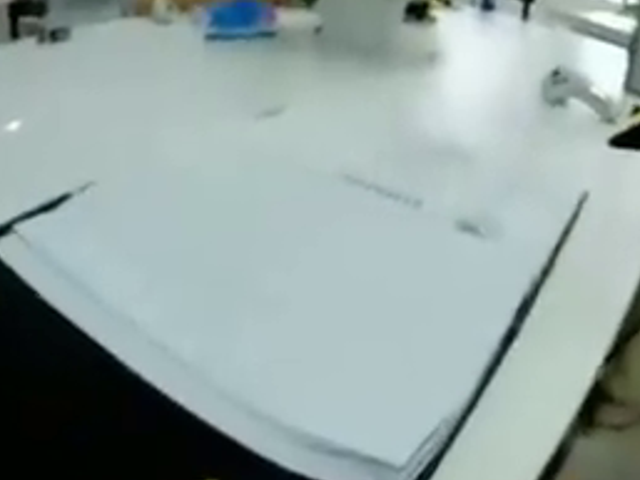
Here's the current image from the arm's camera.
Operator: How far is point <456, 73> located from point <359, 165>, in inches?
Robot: Roughly 18.0 inches.
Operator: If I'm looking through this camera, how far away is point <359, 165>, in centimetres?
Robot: 42.4 centimetres.
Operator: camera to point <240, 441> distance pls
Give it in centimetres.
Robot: Its depth is about 20.1 centimetres.
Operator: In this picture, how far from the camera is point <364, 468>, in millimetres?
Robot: I'd say 188 millimetres.
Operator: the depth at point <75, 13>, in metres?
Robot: 2.030 metres.
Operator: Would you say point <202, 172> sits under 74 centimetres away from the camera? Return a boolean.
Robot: true
